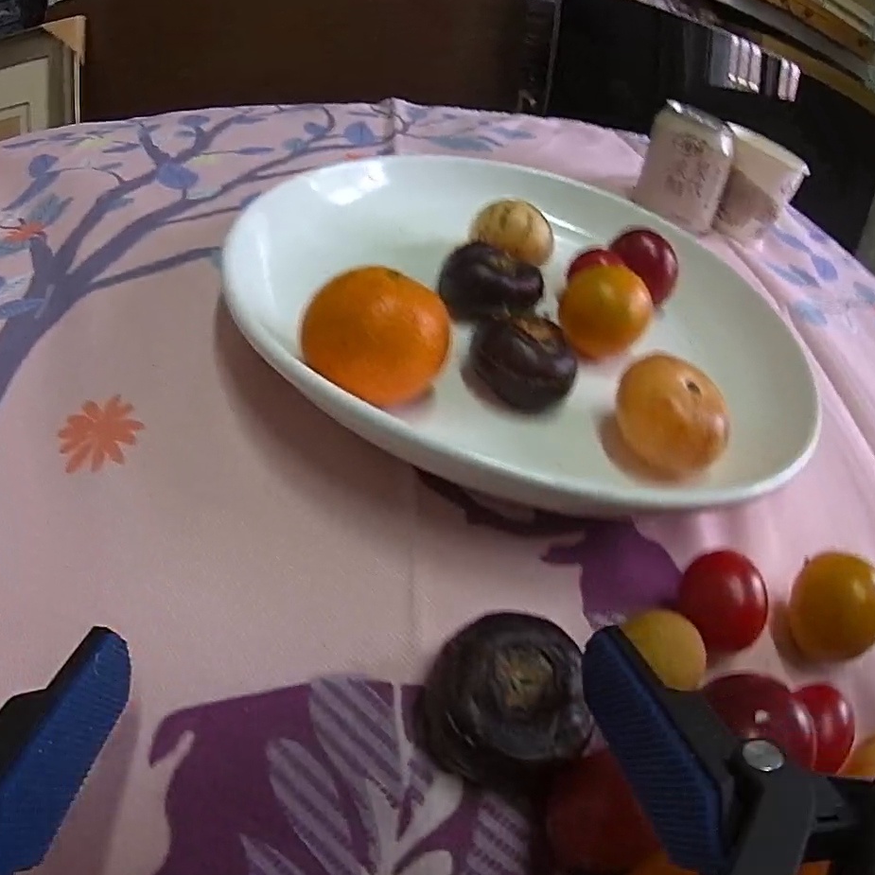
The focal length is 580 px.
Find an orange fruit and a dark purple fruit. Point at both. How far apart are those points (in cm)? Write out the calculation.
Orange fruit: pixel (376, 332), depth ≈ 16.4 cm
Dark purple fruit: pixel (523, 358), depth ≈ 18.4 cm
Difference in the image plane ≈ 5.0 cm
Depth difference = 18.4 − 16.4 = 2.0 cm
Distance = √(difference in the image plane² + depth difference²) = √(5.0² + 2.0²) = 5.4 cm
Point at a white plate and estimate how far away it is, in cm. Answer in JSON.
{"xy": [397, 213], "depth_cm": 27.9}
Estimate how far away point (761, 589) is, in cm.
13.4
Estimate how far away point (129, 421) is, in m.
0.191
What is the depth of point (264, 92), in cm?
88.2
